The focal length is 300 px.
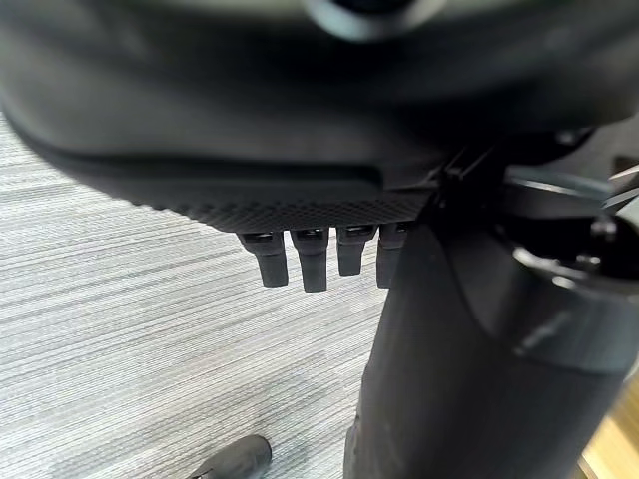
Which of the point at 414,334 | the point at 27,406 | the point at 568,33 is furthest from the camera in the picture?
the point at 27,406

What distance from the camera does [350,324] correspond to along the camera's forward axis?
0.619 metres

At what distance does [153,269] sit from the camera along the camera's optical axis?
1.816ft

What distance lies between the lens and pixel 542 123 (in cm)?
5.0

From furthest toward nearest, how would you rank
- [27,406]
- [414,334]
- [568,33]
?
[27,406]
[414,334]
[568,33]

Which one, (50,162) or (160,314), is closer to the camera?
(50,162)

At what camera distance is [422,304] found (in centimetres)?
6.0

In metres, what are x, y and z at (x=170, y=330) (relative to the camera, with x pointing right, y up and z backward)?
(-0.283, -0.135, -0.525)

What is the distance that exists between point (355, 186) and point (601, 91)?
0.138ft

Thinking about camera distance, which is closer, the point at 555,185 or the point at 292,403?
the point at 555,185

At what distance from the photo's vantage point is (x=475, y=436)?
0.057 metres

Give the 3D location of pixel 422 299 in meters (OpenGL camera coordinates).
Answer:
(0.018, -0.009, -0.060)

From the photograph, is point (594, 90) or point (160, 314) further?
point (160, 314)

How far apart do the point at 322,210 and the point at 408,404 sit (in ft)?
0.163

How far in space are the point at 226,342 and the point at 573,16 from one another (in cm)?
58.4

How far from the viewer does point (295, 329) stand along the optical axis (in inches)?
23.01

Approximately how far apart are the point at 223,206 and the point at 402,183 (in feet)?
0.134

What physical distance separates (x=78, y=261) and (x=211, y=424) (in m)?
0.360

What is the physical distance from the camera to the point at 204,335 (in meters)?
0.537

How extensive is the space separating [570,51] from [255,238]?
0.345 feet

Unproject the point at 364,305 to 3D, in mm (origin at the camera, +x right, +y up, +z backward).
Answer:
(65, -113, -644)

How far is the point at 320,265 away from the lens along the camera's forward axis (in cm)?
16.2

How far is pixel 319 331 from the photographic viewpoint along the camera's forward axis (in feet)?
1.954
